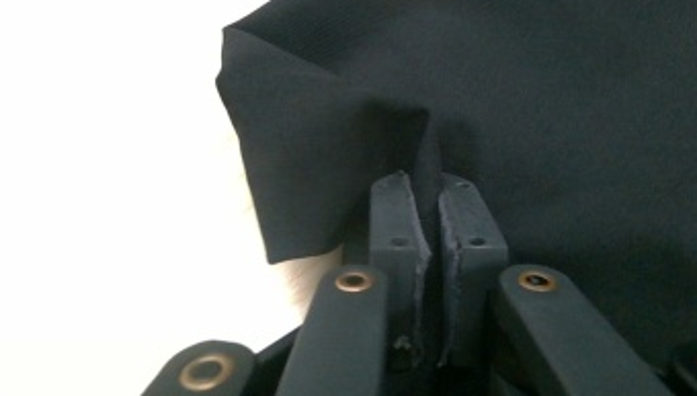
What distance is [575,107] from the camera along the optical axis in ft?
0.449

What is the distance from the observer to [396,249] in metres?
0.078

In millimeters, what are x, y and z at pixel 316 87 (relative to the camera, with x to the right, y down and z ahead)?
(-8, -27, 109)

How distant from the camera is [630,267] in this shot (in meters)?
0.109

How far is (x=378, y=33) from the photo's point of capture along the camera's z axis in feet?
0.490

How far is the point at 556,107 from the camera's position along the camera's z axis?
137mm

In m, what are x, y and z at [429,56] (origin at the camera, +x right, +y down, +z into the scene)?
(0.027, -0.047, 0.146)

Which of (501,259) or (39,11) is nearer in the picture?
(501,259)

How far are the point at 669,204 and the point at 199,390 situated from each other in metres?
0.122

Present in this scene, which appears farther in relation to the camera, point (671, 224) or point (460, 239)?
point (671, 224)

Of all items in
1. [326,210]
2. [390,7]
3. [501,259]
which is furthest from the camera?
[390,7]

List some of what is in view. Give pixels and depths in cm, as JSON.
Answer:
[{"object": "cloth", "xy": [577, 91], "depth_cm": 14.0}]

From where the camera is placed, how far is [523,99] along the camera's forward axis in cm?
13.9

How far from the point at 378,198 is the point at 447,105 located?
0.055m

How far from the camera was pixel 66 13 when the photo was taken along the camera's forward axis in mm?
158

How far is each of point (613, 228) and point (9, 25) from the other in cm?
20.0

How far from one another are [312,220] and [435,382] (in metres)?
0.043

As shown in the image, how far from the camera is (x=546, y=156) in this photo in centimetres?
12.9
